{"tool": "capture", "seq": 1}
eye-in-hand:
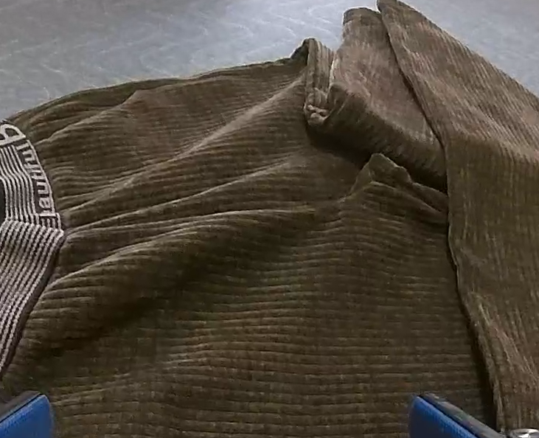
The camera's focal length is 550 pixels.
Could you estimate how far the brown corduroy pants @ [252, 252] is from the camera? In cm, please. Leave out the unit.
33.3
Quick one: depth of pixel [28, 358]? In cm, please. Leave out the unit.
25.1
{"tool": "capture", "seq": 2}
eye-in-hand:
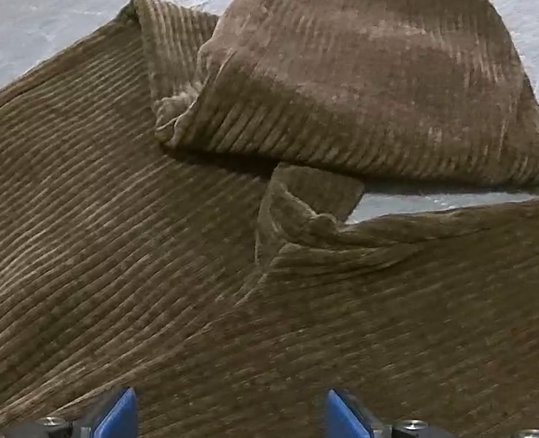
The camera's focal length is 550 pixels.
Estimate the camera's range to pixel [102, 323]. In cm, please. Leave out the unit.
25.3
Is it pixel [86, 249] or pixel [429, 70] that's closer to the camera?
pixel [86, 249]
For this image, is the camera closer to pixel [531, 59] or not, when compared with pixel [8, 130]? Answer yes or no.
no
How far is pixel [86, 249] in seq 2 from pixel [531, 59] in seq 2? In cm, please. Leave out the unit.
37.4
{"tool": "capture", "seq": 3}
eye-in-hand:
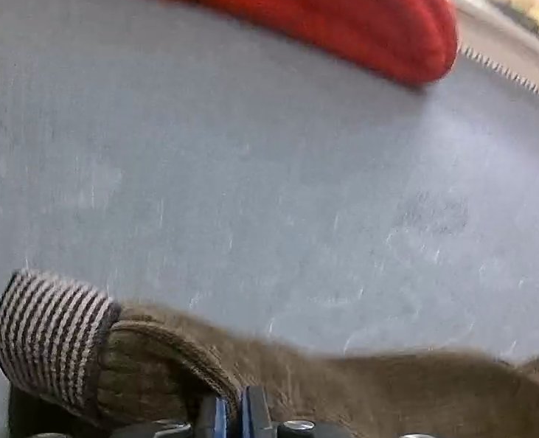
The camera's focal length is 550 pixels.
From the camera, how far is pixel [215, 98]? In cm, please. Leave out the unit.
55.6
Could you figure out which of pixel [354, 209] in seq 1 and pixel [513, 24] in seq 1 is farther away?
pixel [513, 24] in seq 1
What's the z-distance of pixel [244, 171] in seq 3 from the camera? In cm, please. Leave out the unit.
45.7
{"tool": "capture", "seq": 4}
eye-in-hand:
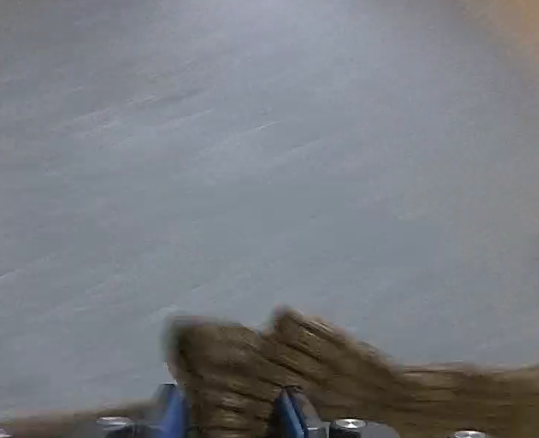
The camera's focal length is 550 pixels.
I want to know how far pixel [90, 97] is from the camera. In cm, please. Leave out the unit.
35.9
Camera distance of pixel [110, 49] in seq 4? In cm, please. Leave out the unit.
41.3
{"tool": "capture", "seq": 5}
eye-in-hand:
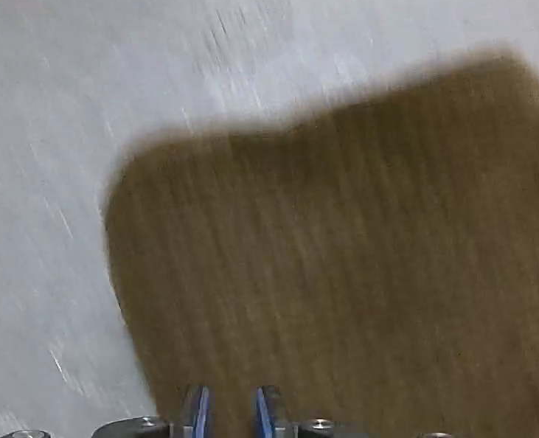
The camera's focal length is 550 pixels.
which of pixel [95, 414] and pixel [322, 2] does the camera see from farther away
pixel [322, 2]
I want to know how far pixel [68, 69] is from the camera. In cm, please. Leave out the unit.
35.9
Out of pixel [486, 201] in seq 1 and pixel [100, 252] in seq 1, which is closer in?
pixel [100, 252] in seq 1
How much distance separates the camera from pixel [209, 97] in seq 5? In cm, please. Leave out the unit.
35.9
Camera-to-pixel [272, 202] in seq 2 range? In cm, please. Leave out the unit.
27.9
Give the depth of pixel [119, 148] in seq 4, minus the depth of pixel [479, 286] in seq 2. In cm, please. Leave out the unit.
5.7
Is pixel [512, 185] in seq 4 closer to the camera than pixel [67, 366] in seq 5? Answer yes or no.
no
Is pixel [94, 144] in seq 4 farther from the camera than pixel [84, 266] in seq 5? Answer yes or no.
yes
